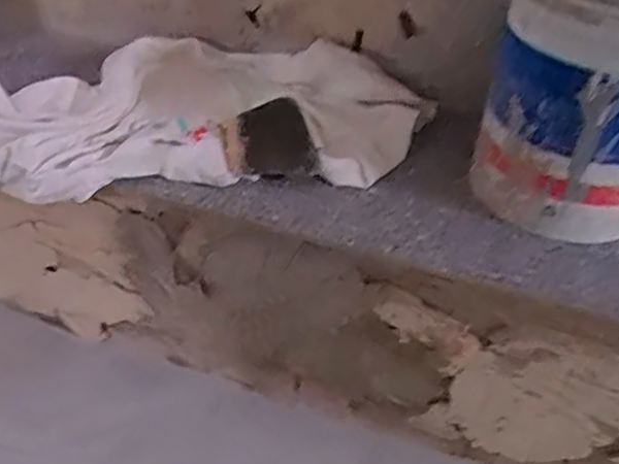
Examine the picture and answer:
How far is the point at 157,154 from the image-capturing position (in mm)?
656

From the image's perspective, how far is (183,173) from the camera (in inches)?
24.88

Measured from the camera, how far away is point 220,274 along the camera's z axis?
0.678 meters

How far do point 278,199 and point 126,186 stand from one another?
0.504 ft

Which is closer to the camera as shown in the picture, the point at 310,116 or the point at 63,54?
the point at 310,116

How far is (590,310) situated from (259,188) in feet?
1.024

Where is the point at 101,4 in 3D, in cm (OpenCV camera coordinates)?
(-26.3, -28.8, 81.4)

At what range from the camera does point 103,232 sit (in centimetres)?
70.0

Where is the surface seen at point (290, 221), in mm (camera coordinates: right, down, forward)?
(-18, -10, 610)

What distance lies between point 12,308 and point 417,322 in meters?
0.546

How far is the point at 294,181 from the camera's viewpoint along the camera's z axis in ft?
2.125

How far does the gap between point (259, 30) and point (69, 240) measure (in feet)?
1.117

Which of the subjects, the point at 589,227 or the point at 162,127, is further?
the point at 162,127

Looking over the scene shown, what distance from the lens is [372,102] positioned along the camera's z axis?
72.8 cm

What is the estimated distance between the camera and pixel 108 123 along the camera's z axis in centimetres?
70.2

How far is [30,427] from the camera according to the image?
83.2 cm

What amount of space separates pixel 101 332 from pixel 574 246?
1.906 ft

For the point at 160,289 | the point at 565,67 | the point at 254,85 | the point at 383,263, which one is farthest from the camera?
the point at 254,85

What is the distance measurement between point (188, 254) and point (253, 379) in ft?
0.649

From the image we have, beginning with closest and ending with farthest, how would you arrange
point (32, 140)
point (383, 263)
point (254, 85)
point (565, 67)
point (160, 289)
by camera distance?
1. point (565, 67)
2. point (383, 263)
3. point (32, 140)
4. point (160, 289)
5. point (254, 85)

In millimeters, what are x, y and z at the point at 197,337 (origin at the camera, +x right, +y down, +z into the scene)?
(-133, 125, 766)

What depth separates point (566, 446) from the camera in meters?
0.641

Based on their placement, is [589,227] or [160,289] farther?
[160,289]
